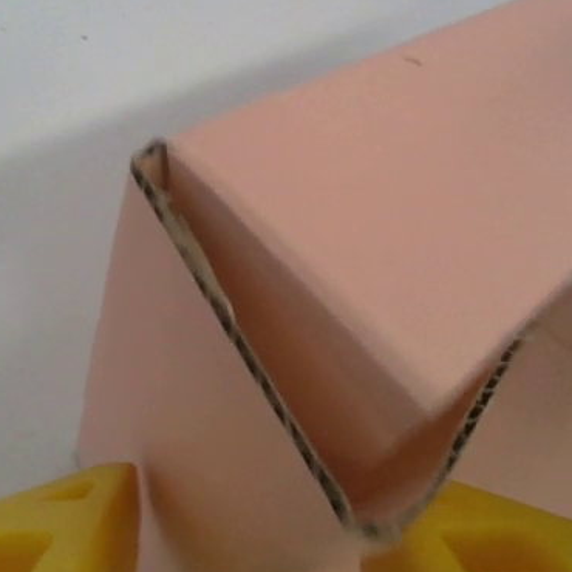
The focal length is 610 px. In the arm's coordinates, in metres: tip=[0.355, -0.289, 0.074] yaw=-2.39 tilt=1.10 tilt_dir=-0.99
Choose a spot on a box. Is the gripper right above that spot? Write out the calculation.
Box: pixel (415, 207)
Spot straight below the gripper: (236, 493)
Gap right in the image ≈ 0.004 m
Gap up in the image ≈ 0.019 m
Image right, in the arm's axes = (cos(yaw), sin(yaw)) = (cos(-2.39), sin(-2.39)) = (-0.731, -0.683)
Image up, in the arm's axes = (-sin(yaw), cos(yaw)) = (0.683, -0.731)
Move = gap right × image right + gap up × image up = 0.004 × (-0.731, -0.683) + 0.019 × (0.683, -0.731) = (0.010, -0.017) m
Goal = tip + move = (0.355, -0.289) + (0.010, -0.017) = (0.365, -0.306) m
Distance to move = √(0.010² + (-0.017)²) = 0.01972 m
Lined up (within 0.02 m)? 0.01972 < 0.02, so yes
